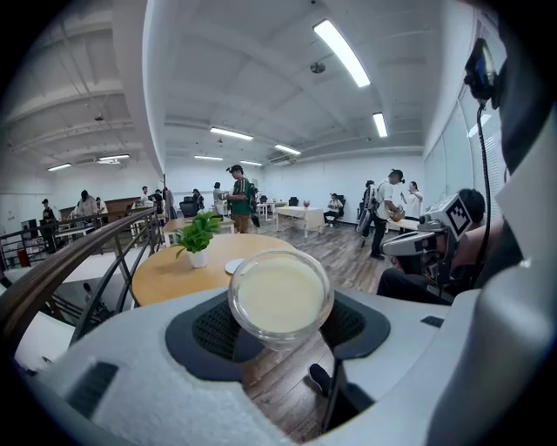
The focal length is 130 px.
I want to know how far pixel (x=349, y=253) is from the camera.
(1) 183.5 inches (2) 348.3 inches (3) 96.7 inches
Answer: (3) 96.7 inches
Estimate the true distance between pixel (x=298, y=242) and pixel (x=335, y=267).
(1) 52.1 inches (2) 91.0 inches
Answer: (1) 52.1 inches
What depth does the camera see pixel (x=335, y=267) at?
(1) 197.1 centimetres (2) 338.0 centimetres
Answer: (1) 197.1 centimetres
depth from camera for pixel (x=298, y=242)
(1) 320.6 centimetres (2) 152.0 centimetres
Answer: (1) 320.6 centimetres
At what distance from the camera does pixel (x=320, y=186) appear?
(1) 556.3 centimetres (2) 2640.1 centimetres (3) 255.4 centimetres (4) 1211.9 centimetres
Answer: (1) 556.3 centimetres
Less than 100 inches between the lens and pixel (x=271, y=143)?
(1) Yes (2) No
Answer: (2) No
